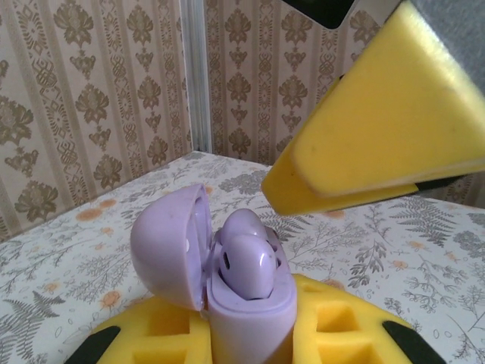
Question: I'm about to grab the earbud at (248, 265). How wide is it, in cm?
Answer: 1.3 centimeters

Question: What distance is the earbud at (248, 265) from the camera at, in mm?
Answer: 62 millimeters

